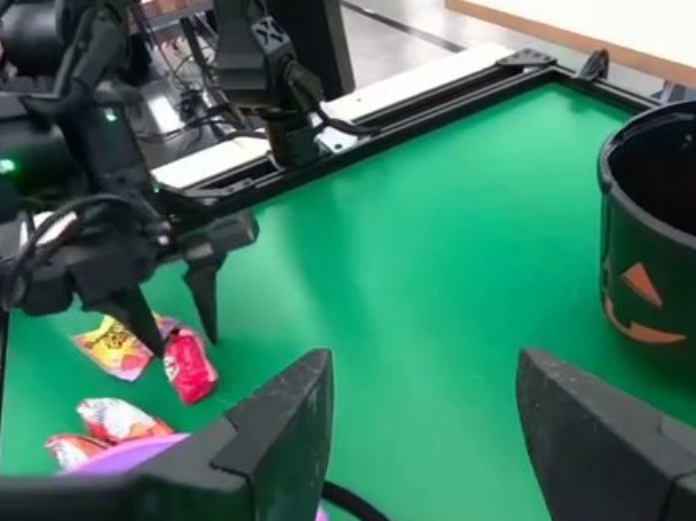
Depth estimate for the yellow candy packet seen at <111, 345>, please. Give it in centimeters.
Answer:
Approx. 46.2cm.
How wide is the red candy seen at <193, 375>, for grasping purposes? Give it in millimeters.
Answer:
Approx. 34mm.
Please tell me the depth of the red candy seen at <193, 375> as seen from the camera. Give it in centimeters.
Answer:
Approx. 41.1cm.
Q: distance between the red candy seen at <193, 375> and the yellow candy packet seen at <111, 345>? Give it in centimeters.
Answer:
Approx. 10.6cm.
